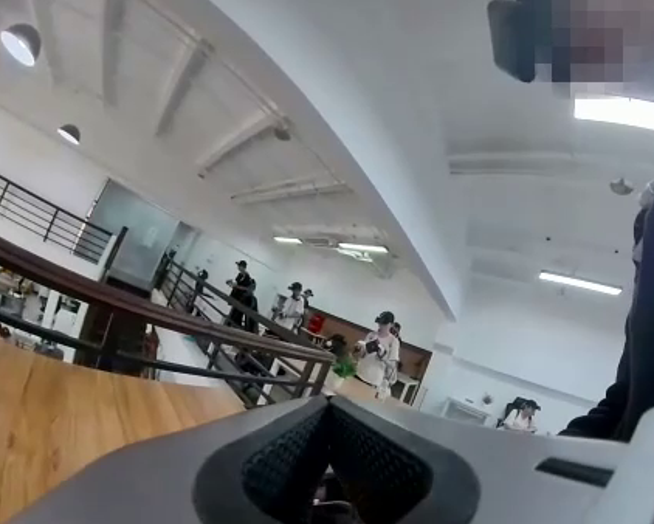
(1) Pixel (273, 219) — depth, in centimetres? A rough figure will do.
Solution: Around 637 centimetres
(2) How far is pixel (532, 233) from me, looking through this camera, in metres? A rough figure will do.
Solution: Around 2.62 metres
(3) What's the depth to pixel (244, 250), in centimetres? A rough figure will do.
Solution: Around 625 centimetres
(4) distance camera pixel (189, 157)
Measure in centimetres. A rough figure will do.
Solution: Around 495 centimetres
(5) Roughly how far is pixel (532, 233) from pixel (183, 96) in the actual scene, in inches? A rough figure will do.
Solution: Around 225 inches
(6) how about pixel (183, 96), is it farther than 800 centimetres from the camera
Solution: No
